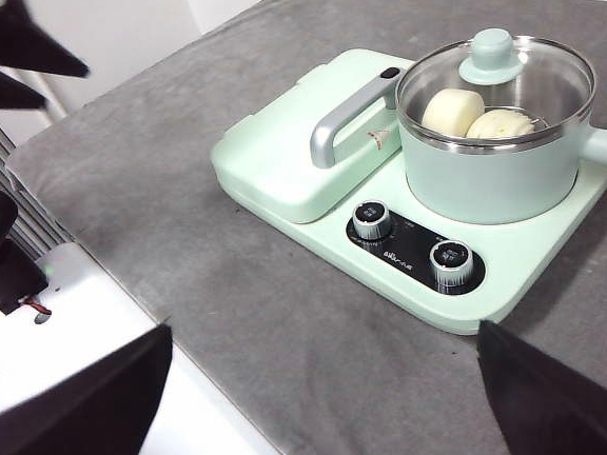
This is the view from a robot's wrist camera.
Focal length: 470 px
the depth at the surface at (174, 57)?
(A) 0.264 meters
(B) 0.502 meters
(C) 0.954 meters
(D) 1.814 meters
(C) 0.954 meters
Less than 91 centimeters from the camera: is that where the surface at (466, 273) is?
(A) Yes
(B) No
(A) Yes
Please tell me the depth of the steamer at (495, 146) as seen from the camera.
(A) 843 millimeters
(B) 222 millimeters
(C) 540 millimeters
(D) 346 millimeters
(D) 346 millimeters
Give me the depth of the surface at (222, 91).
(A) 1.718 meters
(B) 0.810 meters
(B) 0.810 meters
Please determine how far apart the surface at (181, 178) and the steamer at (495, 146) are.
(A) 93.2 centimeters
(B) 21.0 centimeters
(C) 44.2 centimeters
(C) 44.2 centimeters
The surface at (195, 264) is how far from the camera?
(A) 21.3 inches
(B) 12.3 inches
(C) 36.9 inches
(A) 21.3 inches
